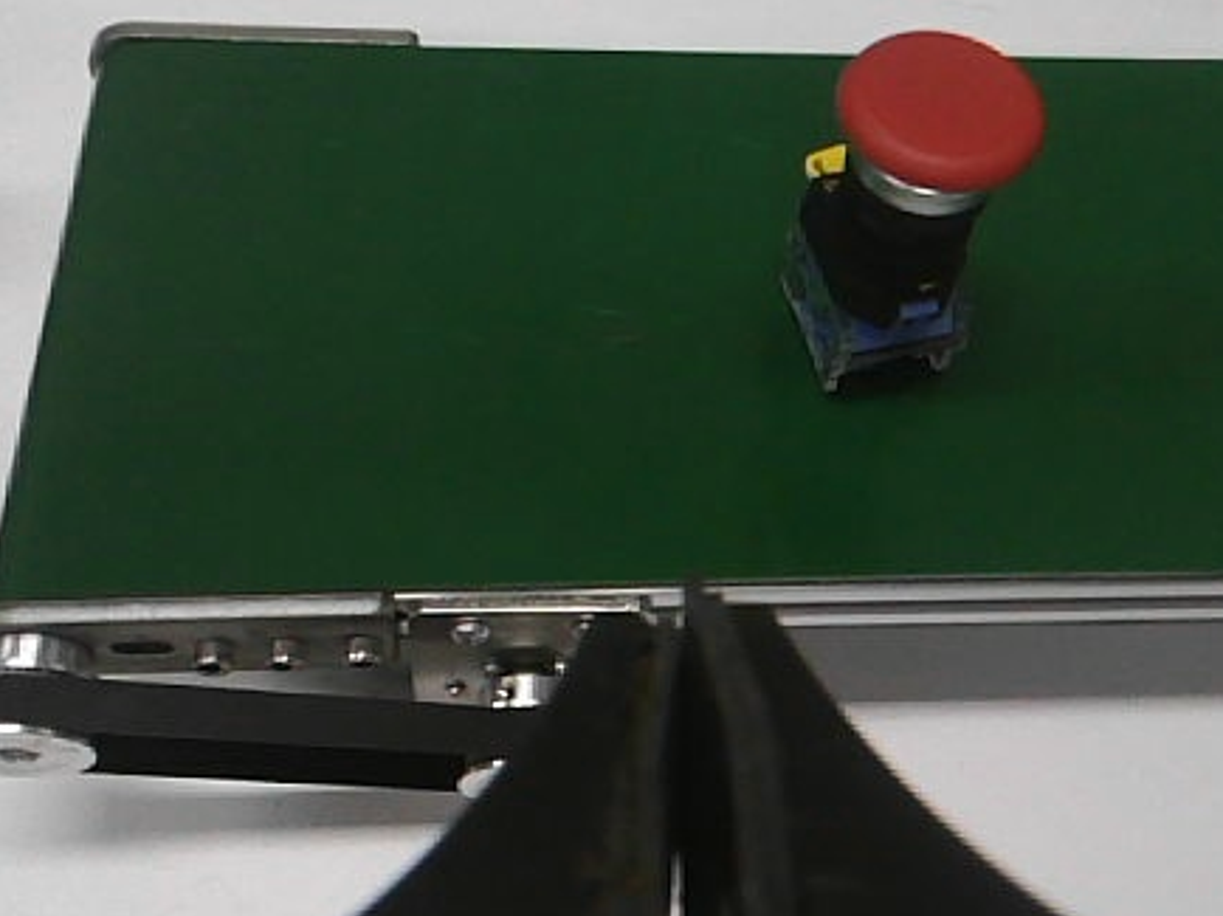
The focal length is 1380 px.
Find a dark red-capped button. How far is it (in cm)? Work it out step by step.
Position in the image: (936, 105)
Opposite edges: (838, 111), (1044, 111)
Size in pixels = 1044 − 838 = 206 px
True size ≈ 3.7 cm
Depth = focal length × true size / size in pixels = 1380 × 3.7 / 206 = 24.8 cm
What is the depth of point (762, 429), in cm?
30.4
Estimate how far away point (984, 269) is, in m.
0.333
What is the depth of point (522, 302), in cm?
31.8
